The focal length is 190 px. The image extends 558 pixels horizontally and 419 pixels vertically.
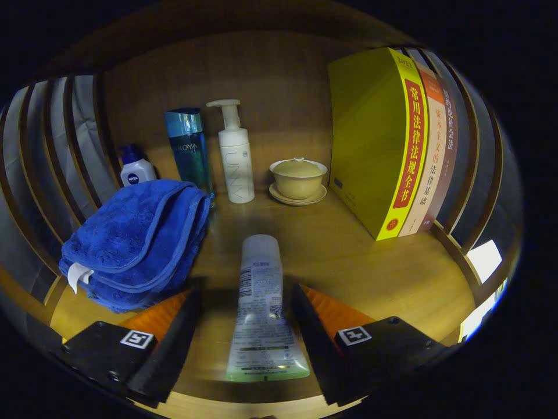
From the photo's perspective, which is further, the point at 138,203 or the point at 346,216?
the point at 346,216

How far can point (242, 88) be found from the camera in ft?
0.832

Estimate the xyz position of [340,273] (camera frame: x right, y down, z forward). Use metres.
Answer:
(0.080, 0.091, 0.214)

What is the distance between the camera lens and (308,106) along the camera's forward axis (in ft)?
0.947

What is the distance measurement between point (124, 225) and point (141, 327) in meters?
0.144

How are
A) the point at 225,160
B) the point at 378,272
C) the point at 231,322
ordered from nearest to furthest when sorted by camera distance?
the point at 231,322
the point at 378,272
the point at 225,160

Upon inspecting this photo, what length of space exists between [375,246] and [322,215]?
0.365 ft

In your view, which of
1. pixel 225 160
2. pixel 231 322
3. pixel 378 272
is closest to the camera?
pixel 231 322

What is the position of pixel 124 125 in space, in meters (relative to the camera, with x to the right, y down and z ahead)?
(-0.301, -0.202, 0.243)

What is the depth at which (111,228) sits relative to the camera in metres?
0.142

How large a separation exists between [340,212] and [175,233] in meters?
0.266

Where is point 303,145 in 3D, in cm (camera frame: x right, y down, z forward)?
(5.0, -13.8, 33.7)

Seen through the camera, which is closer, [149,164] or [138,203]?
[138,203]

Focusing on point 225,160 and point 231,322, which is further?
point 225,160

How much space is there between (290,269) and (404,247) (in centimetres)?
19.1

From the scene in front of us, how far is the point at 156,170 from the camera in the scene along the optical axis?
1.045ft

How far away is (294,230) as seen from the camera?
28.9cm

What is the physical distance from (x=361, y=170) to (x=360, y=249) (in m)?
0.131

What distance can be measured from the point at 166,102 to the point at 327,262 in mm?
403

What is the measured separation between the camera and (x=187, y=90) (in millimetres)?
237

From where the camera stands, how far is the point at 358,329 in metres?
0.070

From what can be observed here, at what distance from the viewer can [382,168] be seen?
20.3cm

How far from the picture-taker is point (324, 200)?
355 millimetres
